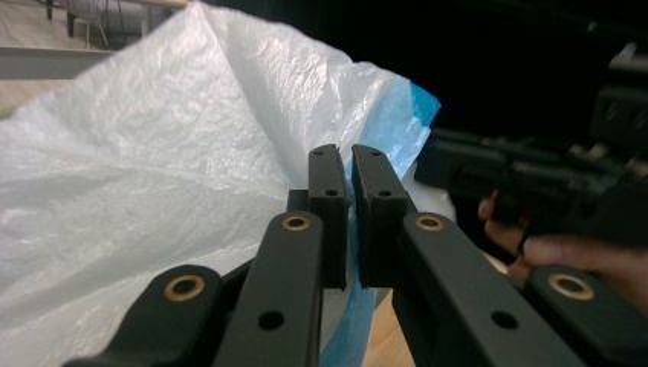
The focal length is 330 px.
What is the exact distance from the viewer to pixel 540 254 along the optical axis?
184 millimetres

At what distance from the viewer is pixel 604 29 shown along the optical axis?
870 mm

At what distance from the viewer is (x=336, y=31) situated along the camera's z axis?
138.7 cm

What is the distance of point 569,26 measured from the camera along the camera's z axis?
90.6cm

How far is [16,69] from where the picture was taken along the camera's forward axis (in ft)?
4.738

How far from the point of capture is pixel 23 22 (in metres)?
2.990

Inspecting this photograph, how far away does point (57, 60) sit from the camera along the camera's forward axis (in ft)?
5.062

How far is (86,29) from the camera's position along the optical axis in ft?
10.427
